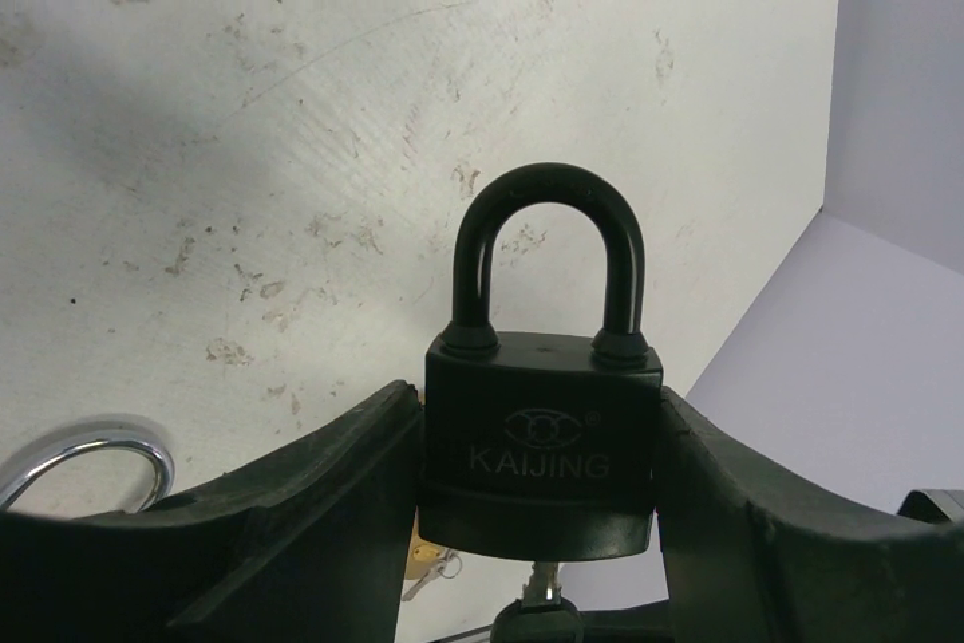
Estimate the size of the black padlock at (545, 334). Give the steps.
Physical span ≈ 8.5 cm
Opposite edges: (534, 558), (554, 164)
Span in the image = √((554 − 534)² + (558 − 164)²) = 395 px
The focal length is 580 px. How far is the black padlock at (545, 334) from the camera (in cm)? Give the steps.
Distance = focal length × physical span ÷ span in the image = 580 × 8.5 ÷ 395 = 12.5 cm
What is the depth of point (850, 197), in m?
0.788
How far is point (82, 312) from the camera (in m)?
0.191
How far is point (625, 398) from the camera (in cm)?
12.1
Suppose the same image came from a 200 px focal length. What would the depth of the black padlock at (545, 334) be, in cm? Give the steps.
Distance = focal length × physical span ÷ span in the image = 200 × 8.5 ÷ 395 = 4.3 cm
